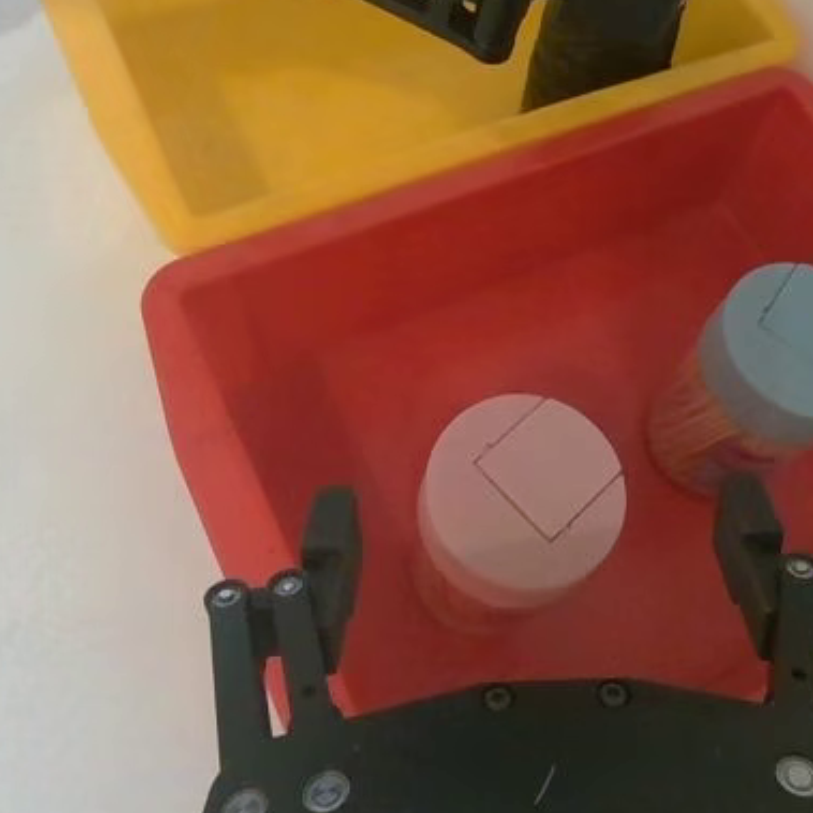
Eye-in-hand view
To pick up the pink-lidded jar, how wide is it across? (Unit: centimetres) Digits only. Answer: 4.8
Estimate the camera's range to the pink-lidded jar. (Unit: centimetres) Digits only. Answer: 20.2
